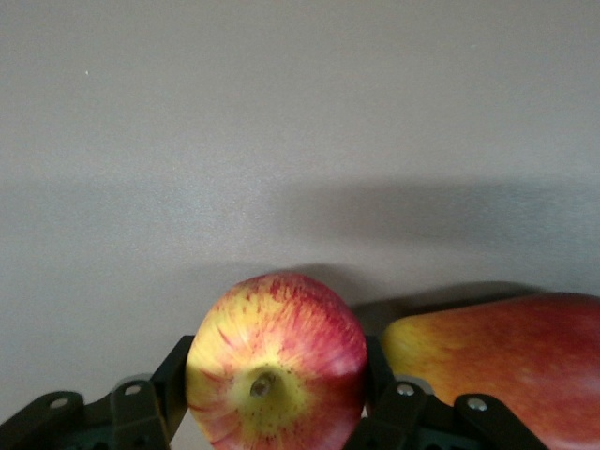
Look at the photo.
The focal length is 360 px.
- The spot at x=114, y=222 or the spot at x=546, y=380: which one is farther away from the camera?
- The spot at x=114, y=222.
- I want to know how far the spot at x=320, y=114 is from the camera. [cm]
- 18.4 cm.
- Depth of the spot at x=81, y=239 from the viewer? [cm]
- 20.3 cm.
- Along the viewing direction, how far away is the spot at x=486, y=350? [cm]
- 13.7 cm.
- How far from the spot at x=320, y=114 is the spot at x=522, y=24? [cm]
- 10.4 cm.
